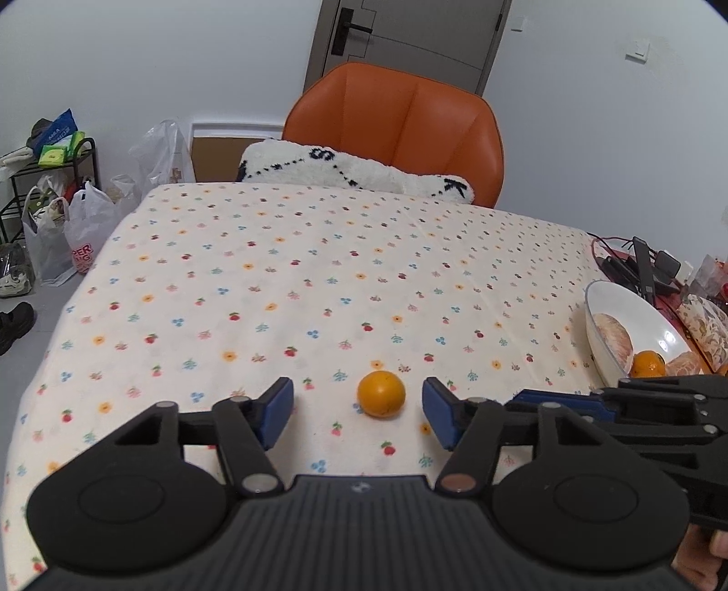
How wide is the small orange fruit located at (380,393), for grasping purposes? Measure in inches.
1.0 in
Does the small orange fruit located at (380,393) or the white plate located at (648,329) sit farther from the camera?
the white plate
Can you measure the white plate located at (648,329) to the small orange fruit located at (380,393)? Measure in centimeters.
35.0 cm
